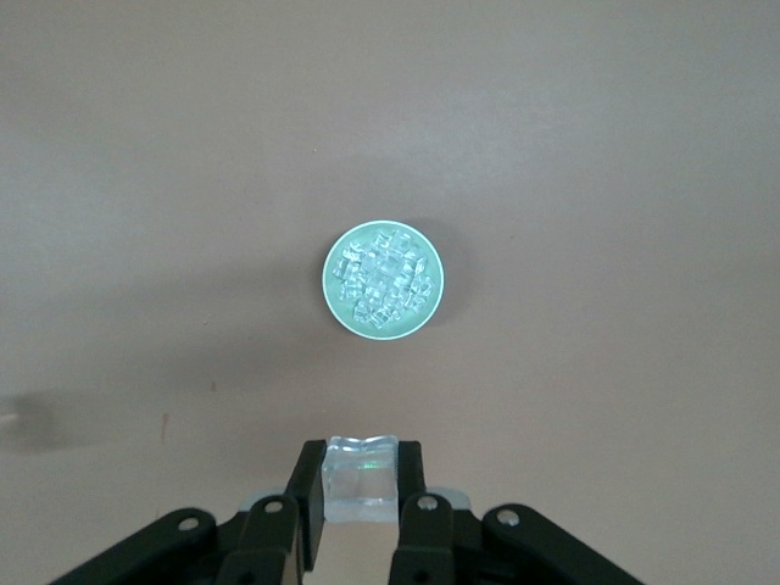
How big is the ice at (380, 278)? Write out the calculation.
Real span ≈ 10.8 cm
Edges: (340, 294), (427, 260)
Span in pixels = sqrt((427 - 340)^2 + (294 - 260)^2) = 93 px
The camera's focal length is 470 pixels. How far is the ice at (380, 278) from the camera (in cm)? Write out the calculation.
Distance from the camera = focal length * real span / span in pixels = 470 * 10.8 / 93 = 54.6 cm
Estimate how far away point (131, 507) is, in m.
0.636
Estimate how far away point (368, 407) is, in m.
0.607
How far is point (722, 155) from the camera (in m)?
0.545
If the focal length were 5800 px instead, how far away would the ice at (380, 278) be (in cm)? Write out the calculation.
Distance from the camera = focal length * real span / span in pixels = 5800 * 10.8 / 93 = 673.5 cm
